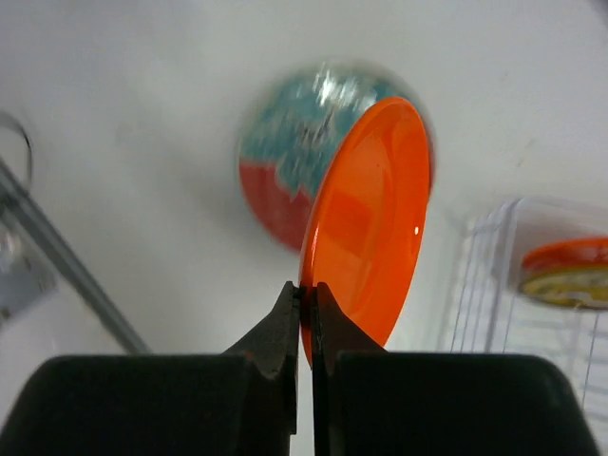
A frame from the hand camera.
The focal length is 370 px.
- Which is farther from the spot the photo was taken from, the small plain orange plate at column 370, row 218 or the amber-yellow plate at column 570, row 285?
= amber-yellow plate
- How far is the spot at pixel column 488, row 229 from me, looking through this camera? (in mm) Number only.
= 455
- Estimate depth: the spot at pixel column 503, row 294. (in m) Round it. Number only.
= 0.46
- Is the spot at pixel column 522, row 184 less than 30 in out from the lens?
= Yep.
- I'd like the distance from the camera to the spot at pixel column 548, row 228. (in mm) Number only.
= 462
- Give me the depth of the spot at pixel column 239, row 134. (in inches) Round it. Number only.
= 17
